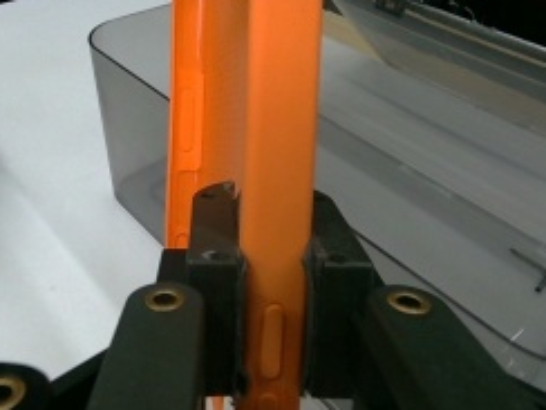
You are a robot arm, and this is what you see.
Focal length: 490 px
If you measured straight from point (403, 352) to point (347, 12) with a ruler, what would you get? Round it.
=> ~33 cm
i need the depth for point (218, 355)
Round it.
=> ~8 cm
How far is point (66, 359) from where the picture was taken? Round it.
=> ~21 cm
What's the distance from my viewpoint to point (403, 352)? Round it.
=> ~6 cm
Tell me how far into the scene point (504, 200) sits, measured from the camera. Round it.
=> ~32 cm
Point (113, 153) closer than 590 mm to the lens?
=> Yep
